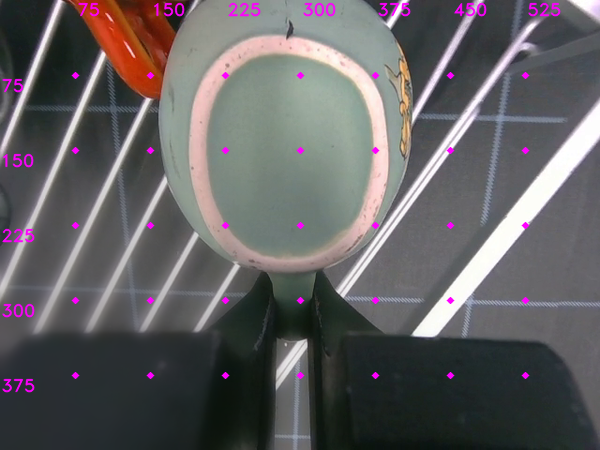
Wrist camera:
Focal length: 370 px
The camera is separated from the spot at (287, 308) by 0.111 m.
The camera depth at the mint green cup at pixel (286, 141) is 0.069 m.
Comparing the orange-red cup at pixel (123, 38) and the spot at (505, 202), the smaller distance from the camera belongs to the orange-red cup at pixel (123, 38).
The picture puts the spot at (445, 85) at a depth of 0.190 m.
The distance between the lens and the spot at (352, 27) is 0.076 m.
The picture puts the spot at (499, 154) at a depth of 0.199 m.
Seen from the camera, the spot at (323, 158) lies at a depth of 0.071 m.
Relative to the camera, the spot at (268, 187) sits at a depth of 0.073 m.
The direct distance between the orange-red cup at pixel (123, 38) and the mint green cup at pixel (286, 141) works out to 0.080 m.
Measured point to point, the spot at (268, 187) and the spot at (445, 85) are 0.157 m apart.
